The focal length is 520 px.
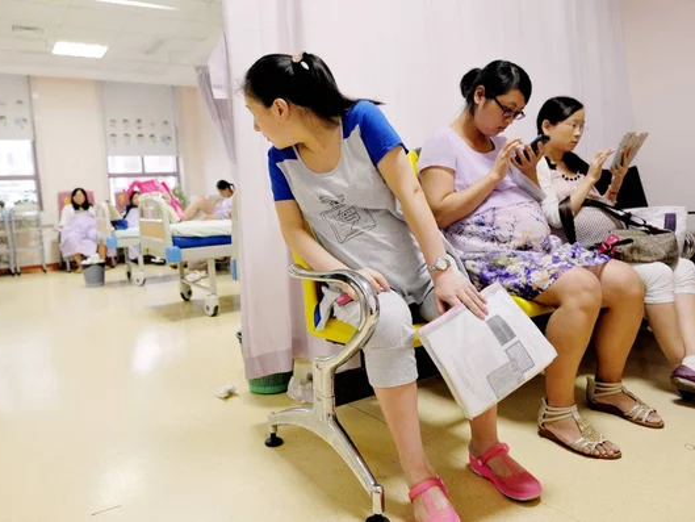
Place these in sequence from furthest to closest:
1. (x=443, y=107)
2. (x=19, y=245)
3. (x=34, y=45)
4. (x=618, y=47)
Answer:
(x=19, y=245) > (x=34, y=45) > (x=618, y=47) > (x=443, y=107)

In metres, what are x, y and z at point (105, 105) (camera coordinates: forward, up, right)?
(7.75, 2.36, -3.68)

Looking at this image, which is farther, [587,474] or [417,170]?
[417,170]

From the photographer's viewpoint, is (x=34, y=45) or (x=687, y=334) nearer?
(x=687, y=334)

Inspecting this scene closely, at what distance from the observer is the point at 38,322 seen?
3.67m

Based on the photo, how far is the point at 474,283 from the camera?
1.56m

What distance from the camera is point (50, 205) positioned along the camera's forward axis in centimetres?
747

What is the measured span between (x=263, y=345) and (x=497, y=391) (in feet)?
3.30

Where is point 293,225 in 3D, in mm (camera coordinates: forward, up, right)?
(1384, 95, -145)

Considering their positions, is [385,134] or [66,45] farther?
[66,45]

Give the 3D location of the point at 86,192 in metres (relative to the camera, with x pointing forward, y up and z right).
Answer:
(7.26, 0.97, -3.73)

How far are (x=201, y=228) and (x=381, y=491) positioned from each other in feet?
10.1

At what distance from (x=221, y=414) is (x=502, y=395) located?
110cm

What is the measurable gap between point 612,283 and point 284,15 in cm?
145

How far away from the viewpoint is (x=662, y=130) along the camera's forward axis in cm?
300

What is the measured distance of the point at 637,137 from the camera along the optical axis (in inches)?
85.7

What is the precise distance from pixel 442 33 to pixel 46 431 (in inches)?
87.2

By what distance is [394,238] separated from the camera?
138 centimetres

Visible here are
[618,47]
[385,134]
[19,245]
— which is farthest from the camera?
[19,245]

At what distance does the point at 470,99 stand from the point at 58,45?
610cm

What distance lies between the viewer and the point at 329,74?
1.26 metres

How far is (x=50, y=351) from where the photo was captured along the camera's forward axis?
2854mm

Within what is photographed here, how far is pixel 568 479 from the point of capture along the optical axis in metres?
1.33
